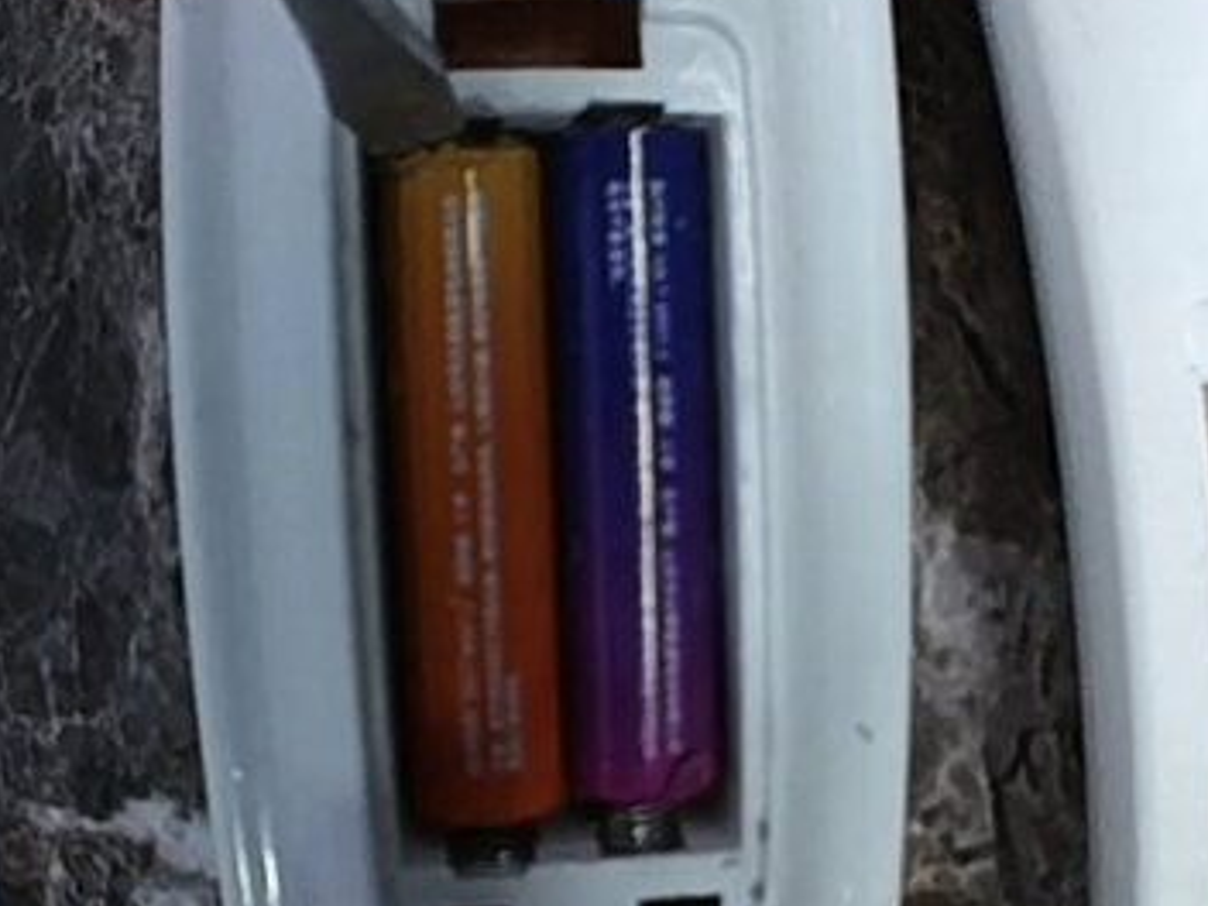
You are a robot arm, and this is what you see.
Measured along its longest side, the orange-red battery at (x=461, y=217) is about 4.1 centimetres.
